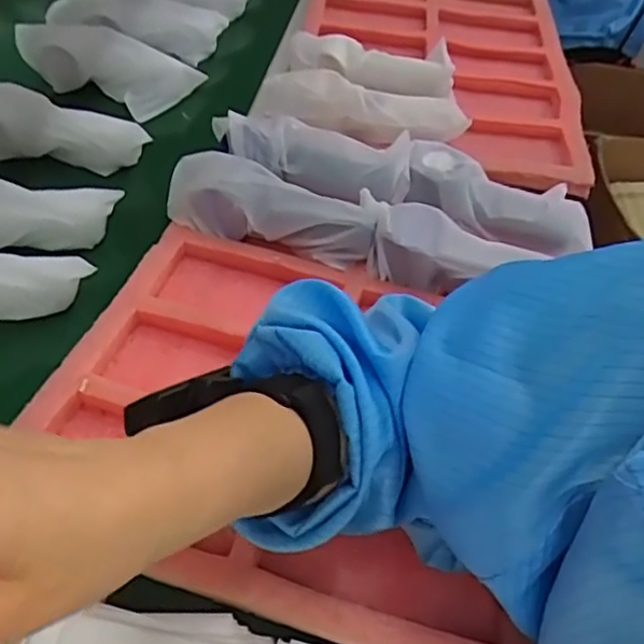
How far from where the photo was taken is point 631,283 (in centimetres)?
27.3

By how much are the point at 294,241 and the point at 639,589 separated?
37.9 cm

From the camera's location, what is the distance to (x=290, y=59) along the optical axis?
70.2 centimetres

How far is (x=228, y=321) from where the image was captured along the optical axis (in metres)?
0.49

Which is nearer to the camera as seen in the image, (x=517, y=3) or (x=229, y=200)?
(x=229, y=200)

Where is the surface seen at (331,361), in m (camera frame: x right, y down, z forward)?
(0.005, 0.020, 0.333)

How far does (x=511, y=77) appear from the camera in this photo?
815 millimetres

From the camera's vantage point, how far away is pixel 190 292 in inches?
20.45

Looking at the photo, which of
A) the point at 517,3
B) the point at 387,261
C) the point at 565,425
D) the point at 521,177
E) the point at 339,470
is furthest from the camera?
the point at 517,3

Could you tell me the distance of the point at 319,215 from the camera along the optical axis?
528 millimetres

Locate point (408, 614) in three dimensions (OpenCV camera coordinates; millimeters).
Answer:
(49, 165, 376)

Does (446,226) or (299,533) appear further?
(446,226)

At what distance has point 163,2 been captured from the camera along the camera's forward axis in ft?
2.52

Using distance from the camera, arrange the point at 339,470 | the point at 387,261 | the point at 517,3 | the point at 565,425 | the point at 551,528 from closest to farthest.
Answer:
the point at 565,425 < the point at 551,528 < the point at 339,470 < the point at 387,261 < the point at 517,3

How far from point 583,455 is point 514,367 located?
5.7 centimetres

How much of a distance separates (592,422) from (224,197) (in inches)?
14.35

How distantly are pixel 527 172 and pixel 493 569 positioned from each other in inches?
18.29

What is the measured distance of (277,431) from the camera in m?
0.32

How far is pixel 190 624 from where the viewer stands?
14.36 inches

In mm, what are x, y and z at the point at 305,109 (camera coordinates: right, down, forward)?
(-16, -210, 657)

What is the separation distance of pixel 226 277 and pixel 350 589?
0.879 feet

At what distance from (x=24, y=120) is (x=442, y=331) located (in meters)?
0.47

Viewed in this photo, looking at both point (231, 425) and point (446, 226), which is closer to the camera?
point (231, 425)
